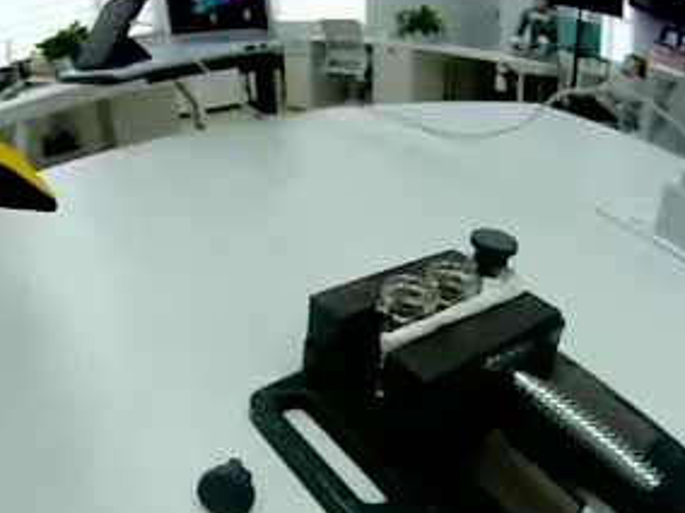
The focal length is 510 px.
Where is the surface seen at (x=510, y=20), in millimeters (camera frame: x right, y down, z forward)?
(1843, -2604, 4897)

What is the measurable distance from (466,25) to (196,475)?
5700 mm

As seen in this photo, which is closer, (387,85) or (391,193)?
(391,193)

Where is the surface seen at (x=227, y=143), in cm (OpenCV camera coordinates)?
(-12.9, -13.8, 58.8)

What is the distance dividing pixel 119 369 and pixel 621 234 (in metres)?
0.40

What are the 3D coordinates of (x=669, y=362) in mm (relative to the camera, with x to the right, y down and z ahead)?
(184, 45, 240)

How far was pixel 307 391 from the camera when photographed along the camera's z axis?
19.3cm

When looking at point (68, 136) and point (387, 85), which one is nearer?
point (68, 136)

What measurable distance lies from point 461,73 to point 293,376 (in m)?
4.13

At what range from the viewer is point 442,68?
379.5 centimetres

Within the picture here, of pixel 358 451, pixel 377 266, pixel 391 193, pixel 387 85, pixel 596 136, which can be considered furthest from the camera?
pixel 387 85

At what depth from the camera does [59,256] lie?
320mm

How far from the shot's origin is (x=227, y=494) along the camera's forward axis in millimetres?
143

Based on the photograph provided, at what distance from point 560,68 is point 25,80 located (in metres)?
3.63

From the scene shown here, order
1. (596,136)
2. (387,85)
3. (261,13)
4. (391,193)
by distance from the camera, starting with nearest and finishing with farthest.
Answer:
(391,193)
(261,13)
(596,136)
(387,85)

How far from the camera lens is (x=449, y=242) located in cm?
34.7

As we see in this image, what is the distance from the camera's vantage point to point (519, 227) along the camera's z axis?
1.261 ft

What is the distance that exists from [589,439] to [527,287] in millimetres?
168

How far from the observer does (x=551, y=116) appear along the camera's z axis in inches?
37.70

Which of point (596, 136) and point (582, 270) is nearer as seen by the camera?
point (582, 270)

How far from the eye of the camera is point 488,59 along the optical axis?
335.0 centimetres

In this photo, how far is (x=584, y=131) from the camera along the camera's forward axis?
0.86 meters

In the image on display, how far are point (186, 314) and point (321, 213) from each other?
157mm
